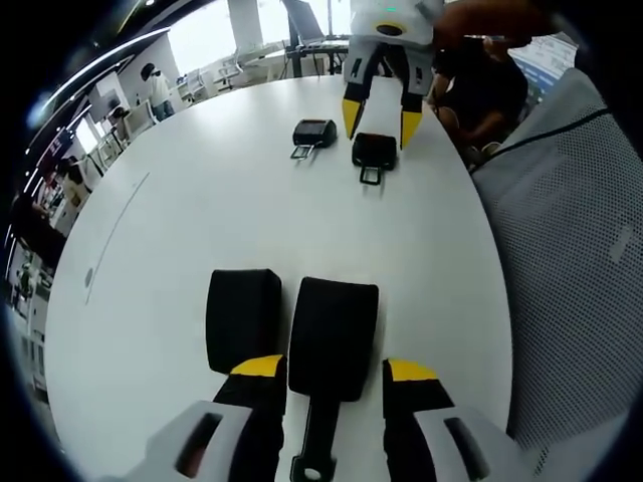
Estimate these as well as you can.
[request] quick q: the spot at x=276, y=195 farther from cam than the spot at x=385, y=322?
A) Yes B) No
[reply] A
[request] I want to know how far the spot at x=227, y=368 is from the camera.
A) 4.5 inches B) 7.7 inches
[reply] A
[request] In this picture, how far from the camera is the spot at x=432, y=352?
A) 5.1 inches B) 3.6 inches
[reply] A
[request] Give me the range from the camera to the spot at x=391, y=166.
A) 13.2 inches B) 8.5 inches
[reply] B
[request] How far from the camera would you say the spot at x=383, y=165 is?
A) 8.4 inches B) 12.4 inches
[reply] A
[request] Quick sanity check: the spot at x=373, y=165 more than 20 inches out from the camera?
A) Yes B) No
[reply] B
